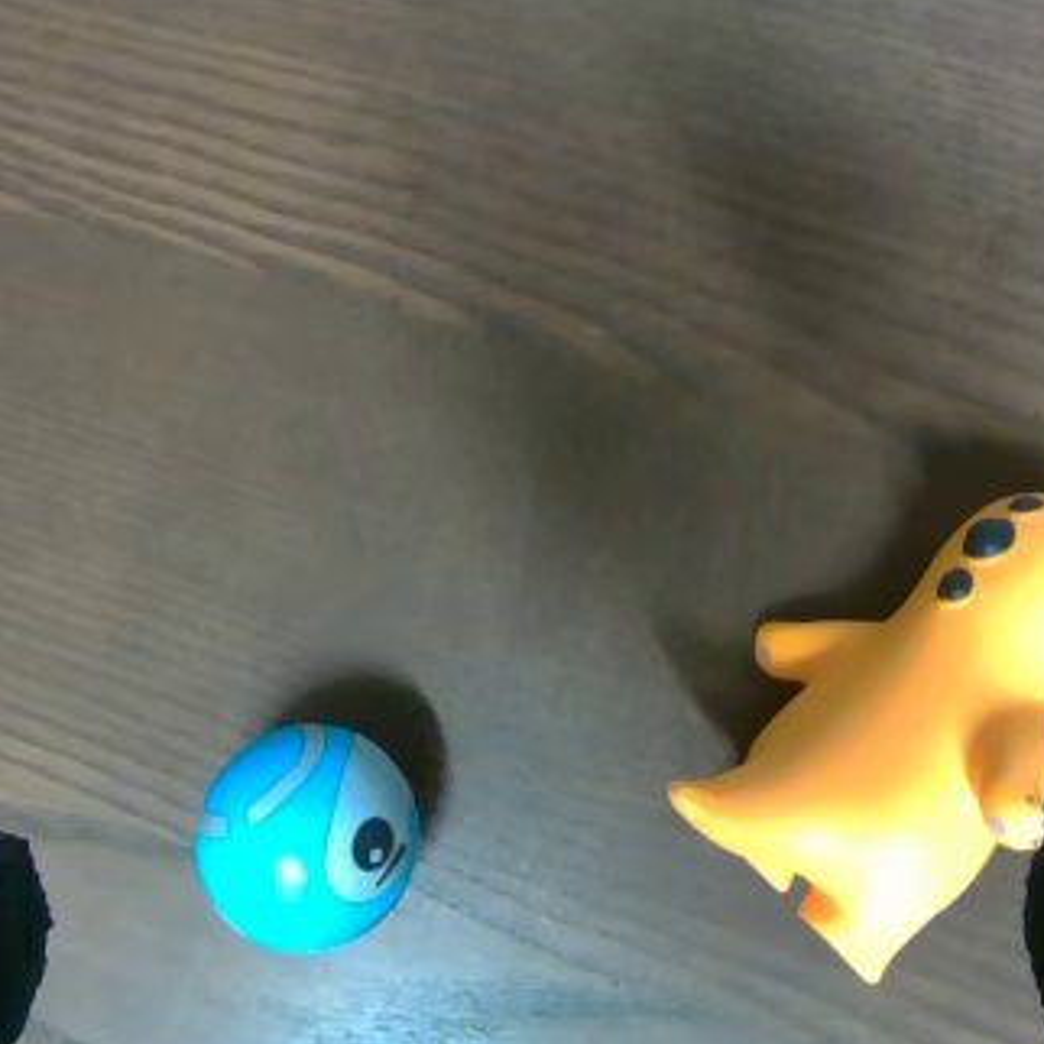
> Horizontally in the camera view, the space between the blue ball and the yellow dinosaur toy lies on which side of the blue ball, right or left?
right
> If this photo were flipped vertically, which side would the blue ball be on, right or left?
left
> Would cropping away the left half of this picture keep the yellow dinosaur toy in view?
yes
